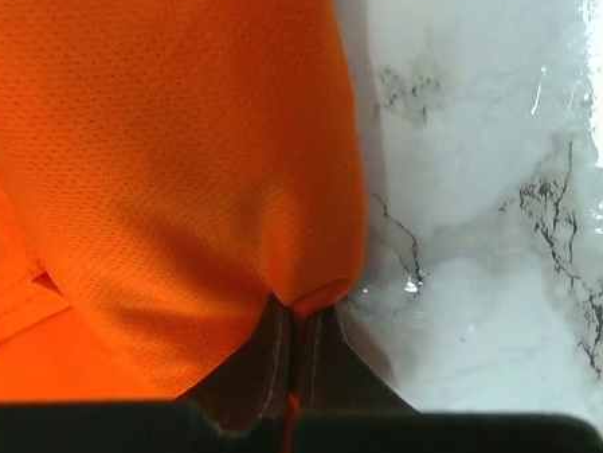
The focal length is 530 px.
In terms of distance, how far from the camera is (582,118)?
0.388 ft

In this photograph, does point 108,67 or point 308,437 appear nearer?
point 308,437

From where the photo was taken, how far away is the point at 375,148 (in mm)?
132

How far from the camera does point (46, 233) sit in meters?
0.121

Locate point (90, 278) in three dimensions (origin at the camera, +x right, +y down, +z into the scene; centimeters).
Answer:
(-4.8, 1.2, 12.3)

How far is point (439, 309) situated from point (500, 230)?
1.17 inches

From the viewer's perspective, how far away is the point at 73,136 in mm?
111

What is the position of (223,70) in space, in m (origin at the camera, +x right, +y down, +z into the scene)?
(-0.016, -0.032, 0.111)

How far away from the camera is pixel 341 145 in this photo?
0.122m

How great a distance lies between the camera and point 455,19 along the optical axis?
11.5 centimetres

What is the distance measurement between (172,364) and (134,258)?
3.4 cm

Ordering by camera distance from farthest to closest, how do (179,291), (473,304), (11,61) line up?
(473,304) > (179,291) > (11,61)

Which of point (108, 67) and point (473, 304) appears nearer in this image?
point (108, 67)

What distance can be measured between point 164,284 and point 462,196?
76 millimetres

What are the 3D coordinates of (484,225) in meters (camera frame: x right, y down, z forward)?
(0.048, 0.000, 0.135)

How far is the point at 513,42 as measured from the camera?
114mm

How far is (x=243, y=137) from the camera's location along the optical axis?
0.115 meters

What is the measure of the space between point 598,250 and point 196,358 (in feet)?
0.353

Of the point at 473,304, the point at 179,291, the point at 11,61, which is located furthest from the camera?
the point at 473,304

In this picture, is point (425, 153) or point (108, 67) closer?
point (108, 67)

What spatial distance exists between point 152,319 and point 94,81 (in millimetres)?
56

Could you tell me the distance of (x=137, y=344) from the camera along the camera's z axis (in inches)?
5.21

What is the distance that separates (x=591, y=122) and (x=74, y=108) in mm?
113
